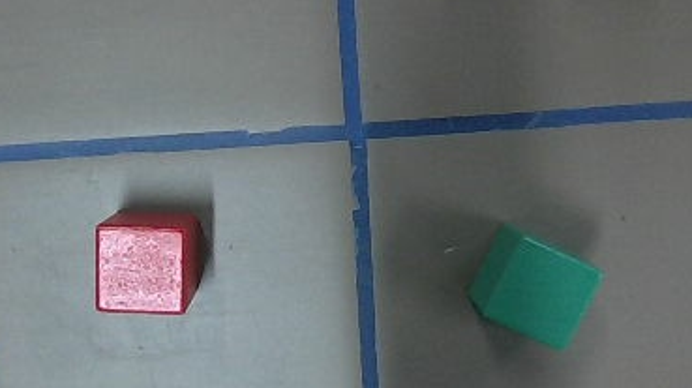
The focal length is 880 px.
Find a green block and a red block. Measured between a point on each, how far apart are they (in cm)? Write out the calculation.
Green block: at (531, 287), depth ≈ 48.9 cm
Red block: at (149, 250), depth ≈ 47.6 cm
Gap in the image plane ≈ 21.2 cm
Depth gap = 48.9 - 47.6 = 1.3 cm
Total distance = √(gap in the image plane² + depth gap²) = √(21.2² + 1.3²) = 21.2 cm
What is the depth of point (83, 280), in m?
0.539
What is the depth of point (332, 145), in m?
0.518
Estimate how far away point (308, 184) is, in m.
0.523
